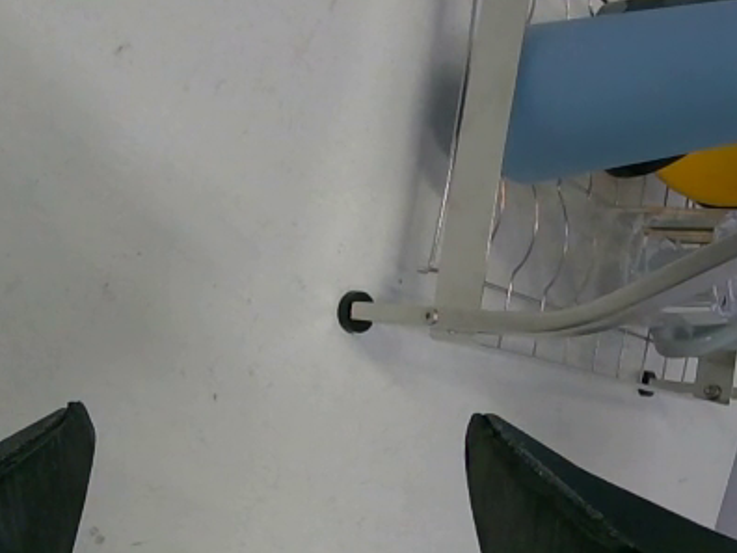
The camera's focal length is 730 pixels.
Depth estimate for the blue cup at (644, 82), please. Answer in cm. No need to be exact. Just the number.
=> 35
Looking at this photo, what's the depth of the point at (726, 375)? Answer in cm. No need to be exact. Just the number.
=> 62
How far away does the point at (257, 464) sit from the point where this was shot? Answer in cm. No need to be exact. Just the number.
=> 37
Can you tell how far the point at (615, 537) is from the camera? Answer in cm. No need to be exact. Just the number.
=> 8
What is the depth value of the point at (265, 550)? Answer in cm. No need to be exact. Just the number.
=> 37
